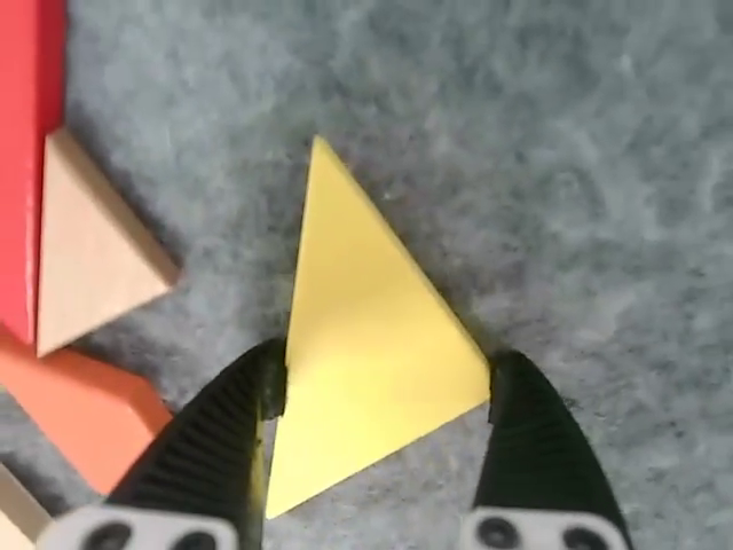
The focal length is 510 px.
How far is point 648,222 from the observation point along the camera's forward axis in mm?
102

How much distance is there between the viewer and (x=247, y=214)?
103mm

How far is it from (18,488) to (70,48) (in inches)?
4.41

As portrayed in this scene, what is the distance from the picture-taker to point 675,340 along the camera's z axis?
0.375ft

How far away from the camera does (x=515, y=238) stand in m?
0.104

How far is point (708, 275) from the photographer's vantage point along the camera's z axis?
10.7 cm

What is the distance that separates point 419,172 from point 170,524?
0.232 feet

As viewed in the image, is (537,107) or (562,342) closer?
(537,107)

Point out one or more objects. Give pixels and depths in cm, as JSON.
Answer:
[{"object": "yellow triangle", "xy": [367, 334], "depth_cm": 10.9}, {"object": "red triangle", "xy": [29, 114], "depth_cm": 8.6}, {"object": "tan triangle", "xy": [93, 251], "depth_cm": 9.8}]

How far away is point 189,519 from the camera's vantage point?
74mm

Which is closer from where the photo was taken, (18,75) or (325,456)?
(18,75)

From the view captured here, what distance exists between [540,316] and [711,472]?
0.224 feet

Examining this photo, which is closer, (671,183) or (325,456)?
(671,183)

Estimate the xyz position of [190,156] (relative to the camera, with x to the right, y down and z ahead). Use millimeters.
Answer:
(-35, -22, 98)

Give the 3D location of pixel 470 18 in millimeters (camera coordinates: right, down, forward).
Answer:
(15, -43, 86)

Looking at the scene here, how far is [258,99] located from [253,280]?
0.037 meters

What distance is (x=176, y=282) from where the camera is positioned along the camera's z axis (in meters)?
0.105

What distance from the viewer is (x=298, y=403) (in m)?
0.119
